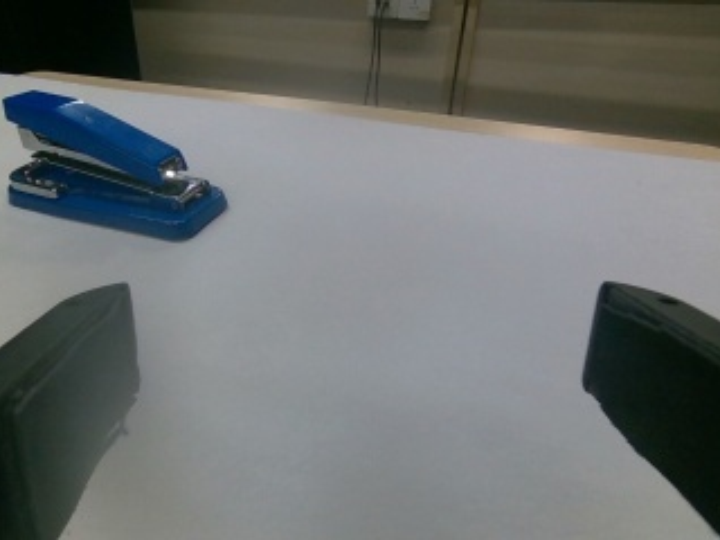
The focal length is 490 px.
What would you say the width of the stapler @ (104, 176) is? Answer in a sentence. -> My estimate is 57 millimeters.
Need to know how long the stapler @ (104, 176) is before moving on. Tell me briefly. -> About 122 millimeters, I think.
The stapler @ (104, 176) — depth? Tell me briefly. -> Maybe 274 millimeters.
